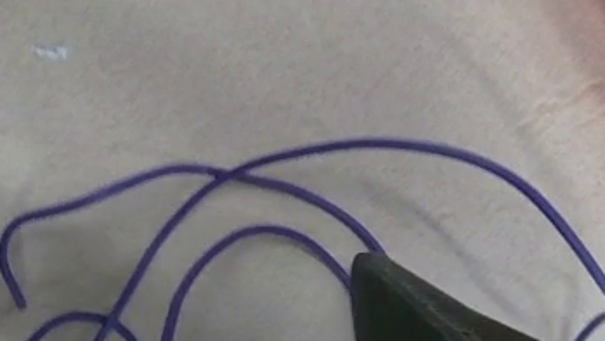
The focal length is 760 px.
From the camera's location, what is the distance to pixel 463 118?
0.538 feet

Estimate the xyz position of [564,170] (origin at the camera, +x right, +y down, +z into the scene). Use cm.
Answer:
(5.5, 0.0, 17.4)

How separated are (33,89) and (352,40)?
0.06 m

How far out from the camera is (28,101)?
0.14 meters

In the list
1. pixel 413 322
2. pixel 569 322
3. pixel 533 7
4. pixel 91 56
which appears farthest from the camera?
pixel 569 322

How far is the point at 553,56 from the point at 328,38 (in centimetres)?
4.8

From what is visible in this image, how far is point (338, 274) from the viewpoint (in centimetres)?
16.6

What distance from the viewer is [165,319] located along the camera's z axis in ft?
0.52

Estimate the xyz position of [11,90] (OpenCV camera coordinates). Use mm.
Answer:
(-56, -15, 137)

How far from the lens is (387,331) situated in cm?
12.7

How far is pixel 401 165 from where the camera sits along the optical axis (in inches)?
6.42

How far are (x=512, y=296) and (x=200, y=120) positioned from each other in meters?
0.08

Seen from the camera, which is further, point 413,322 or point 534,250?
point 534,250

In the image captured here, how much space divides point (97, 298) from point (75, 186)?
0.03 m

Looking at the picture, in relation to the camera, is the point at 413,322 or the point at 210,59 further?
the point at 210,59

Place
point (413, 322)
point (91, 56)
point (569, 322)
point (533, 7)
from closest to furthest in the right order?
point (413, 322) → point (91, 56) → point (533, 7) → point (569, 322)

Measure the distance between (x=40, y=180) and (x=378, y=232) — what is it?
72 millimetres

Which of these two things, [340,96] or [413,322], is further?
[340,96]

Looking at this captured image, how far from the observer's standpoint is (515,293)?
0.587 ft

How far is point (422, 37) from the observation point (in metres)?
0.16

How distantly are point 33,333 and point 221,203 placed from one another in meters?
0.05

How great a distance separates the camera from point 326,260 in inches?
6.47

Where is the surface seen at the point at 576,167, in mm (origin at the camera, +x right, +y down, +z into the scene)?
(58, -1, 174)
